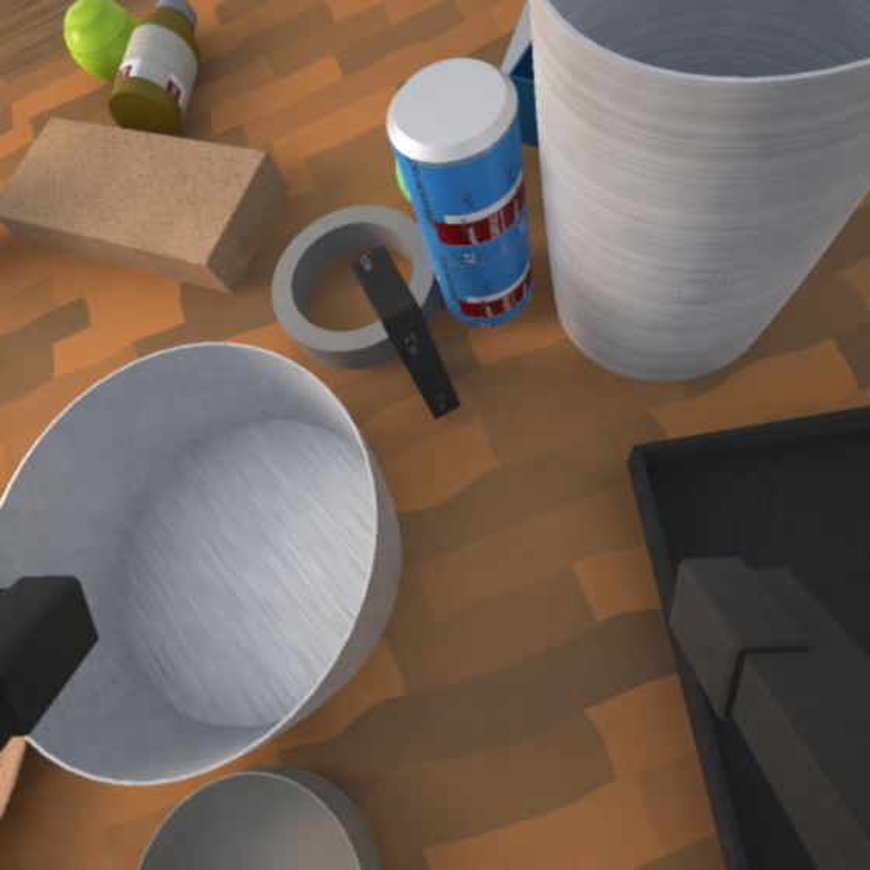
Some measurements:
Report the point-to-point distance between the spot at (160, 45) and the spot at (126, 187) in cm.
about 12 cm
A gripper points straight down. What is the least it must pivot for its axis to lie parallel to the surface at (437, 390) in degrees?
about 0°
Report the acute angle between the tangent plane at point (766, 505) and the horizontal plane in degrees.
about 0°
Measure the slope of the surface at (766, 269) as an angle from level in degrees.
about 88°
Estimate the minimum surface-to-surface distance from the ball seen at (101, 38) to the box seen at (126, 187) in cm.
about 6 cm
